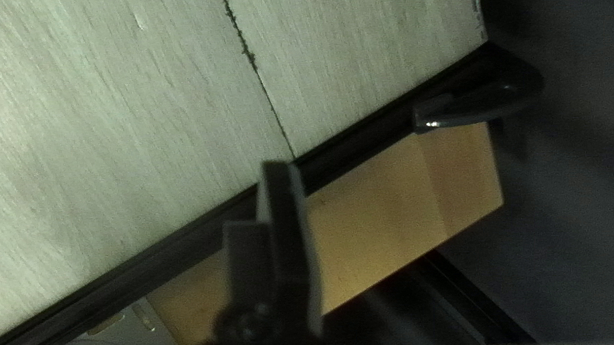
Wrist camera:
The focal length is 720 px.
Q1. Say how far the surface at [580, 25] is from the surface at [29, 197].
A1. 15 inches

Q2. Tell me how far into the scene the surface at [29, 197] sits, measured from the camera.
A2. 17 inches

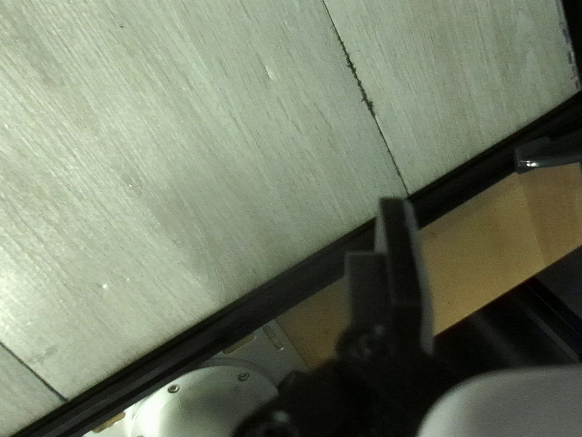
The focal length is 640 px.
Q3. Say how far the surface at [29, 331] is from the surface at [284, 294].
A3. 7 inches

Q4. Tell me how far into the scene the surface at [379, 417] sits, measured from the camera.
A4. 4 inches

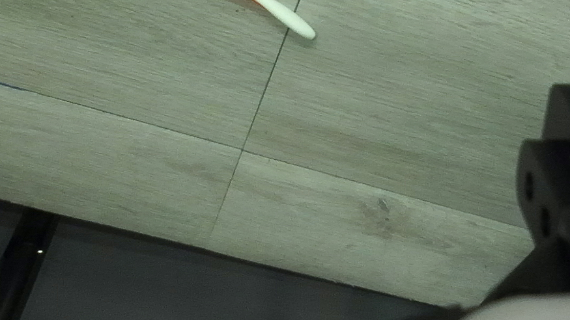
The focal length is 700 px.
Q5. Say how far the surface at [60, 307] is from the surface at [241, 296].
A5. 7 inches

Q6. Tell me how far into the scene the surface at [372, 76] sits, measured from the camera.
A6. 21 inches

